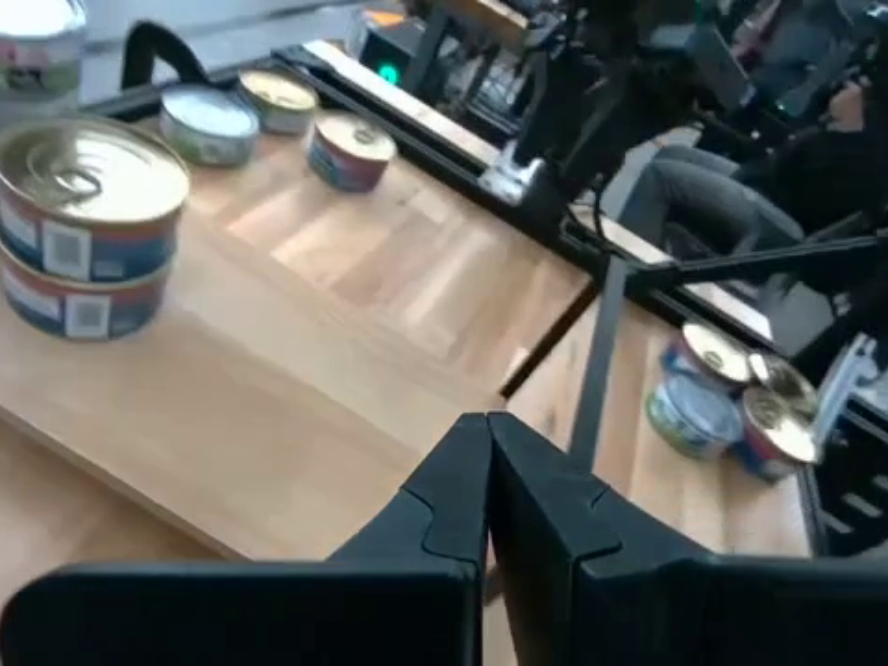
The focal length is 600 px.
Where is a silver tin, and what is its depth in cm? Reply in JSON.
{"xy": [208, 126], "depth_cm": 53.9}
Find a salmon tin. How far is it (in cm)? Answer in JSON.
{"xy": [93, 182], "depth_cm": 28.4}
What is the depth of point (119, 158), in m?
0.303
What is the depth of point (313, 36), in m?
3.149
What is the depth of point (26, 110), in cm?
28.7
